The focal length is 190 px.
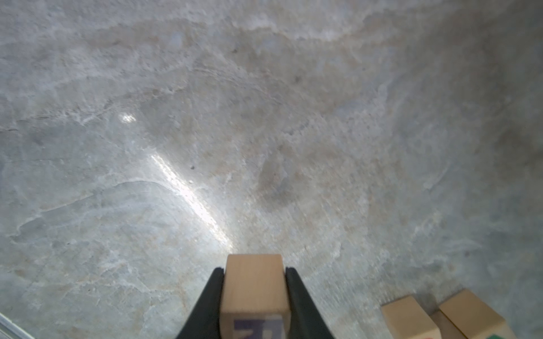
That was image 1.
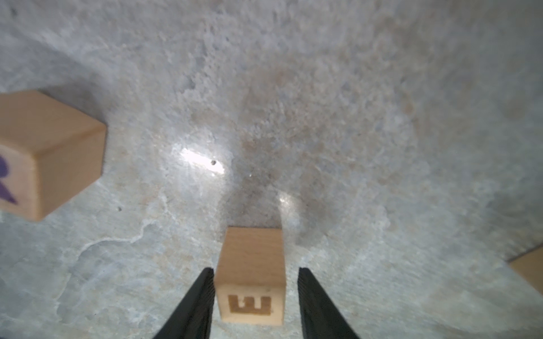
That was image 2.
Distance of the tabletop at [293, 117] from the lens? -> About 0.075 metres.
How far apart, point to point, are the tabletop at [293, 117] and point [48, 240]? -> 0.163 metres
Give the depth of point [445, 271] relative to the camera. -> Estimated at 0.108 metres.
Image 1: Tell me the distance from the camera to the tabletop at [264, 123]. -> Somewhere near 0.134 metres.
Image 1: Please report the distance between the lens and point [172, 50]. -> Around 0.121 metres.
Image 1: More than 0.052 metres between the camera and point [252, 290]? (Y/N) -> Y.
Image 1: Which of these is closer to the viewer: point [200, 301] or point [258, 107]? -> It's point [200, 301].
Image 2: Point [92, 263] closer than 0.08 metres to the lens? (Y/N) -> N.
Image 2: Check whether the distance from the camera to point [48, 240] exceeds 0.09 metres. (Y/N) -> Y.
